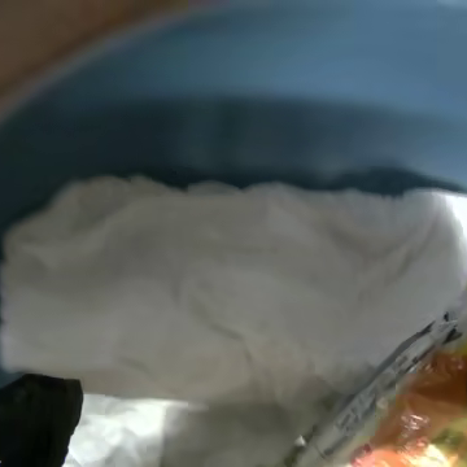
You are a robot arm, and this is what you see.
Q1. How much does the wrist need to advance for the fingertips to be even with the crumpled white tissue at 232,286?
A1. 1.6 cm.

